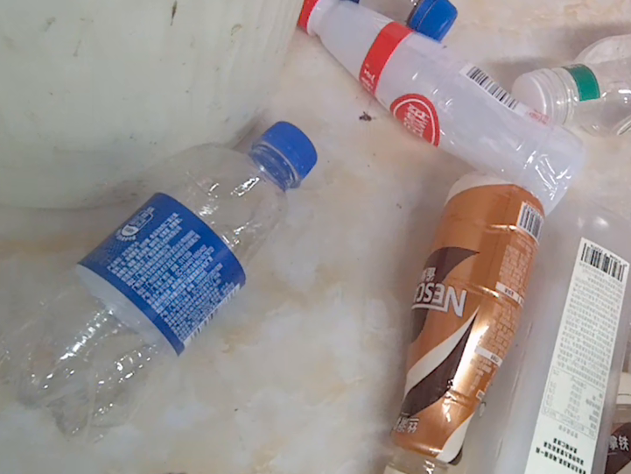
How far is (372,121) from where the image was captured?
37.5 cm

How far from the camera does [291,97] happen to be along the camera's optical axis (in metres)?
0.371

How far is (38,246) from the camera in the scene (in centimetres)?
32.6

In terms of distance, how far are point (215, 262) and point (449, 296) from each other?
4.36 inches

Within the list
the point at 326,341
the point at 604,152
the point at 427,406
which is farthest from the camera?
the point at 604,152

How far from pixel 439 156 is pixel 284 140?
114 millimetres

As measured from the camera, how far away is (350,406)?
321mm

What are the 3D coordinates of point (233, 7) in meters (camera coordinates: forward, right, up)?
(0.219, -0.027, 0.078)

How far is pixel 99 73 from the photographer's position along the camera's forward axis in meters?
0.217

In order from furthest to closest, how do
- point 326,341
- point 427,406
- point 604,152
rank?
point 604,152 > point 326,341 > point 427,406

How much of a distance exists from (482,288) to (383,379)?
75 millimetres

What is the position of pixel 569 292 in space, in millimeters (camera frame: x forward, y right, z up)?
(295, 136, -28)

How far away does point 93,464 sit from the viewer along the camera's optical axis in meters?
0.300

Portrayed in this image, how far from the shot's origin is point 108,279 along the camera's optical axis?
264mm

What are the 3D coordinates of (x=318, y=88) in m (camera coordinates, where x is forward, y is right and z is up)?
(0.377, 0.005, 0.089)

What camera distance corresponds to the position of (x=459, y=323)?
0.943ft

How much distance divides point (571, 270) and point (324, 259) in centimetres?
13.9

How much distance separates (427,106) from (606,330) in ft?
0.508

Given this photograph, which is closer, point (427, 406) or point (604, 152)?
point (427, 406)

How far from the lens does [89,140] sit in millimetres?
263

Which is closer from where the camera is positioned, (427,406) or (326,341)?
(427,406)

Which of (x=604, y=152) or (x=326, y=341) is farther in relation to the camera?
(x=604, y=152)

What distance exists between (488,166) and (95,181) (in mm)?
199
